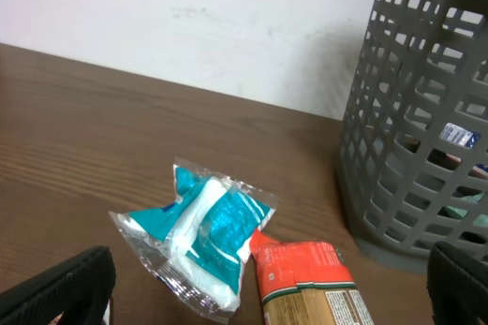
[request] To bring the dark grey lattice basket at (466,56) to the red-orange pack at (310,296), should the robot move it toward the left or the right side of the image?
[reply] Left.
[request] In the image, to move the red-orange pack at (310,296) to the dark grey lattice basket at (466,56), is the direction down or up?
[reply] Up.
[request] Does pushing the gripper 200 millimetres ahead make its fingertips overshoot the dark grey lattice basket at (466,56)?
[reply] Yes.
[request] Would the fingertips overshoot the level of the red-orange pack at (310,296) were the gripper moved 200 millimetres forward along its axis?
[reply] Yes.
